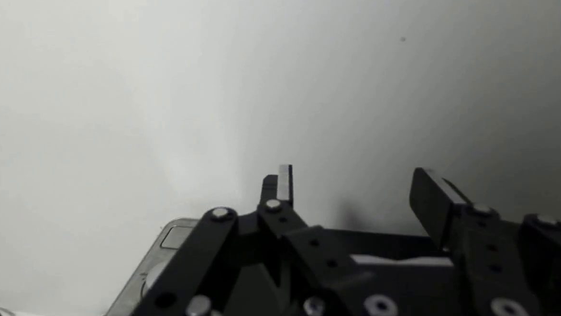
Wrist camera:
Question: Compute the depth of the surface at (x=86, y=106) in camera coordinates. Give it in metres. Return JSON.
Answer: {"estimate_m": 0.291}

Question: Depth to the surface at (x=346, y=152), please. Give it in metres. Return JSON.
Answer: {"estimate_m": 0.261}

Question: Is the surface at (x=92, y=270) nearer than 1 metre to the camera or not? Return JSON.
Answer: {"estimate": true}

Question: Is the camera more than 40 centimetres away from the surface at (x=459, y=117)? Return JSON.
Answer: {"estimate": false}

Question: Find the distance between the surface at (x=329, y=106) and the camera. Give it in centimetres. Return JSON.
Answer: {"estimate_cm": 24.1}

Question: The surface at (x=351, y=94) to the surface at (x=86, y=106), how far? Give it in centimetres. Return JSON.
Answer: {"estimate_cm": 23.1}

